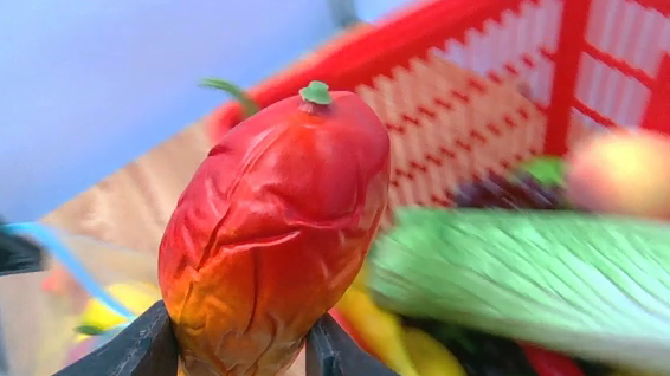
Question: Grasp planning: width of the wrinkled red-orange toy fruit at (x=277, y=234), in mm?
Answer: About 43 mm, judging by the image.

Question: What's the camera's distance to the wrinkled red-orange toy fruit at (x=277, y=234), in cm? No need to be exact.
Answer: I'd say 10 cm.

